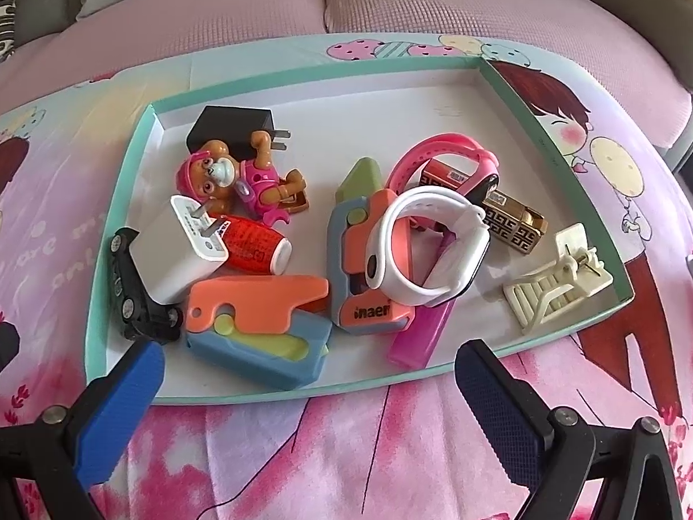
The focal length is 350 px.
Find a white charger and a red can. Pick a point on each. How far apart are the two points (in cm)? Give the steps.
White charger: pixel (175, 258), depth ~ 16.5 cm
Red can: pixel (258, 249), depth ~ 18.0 cm
Offset in the image plane ~ 4.0 cm
Depth offset = 18.0 - 16.5 = 1.5 cm
Total distance = sqrt(offset in the image plane**2 + depth offset**2) = sqrt(4.0**2 + 1.5**2) = 4.3 cm
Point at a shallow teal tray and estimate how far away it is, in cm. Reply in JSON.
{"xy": [118, 201], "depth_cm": 21.0}
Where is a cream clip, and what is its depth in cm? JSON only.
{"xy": [557, 281], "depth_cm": 13.6}
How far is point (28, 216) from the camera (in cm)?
25.6
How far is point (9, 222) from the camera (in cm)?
25.6
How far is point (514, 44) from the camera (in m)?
0.330
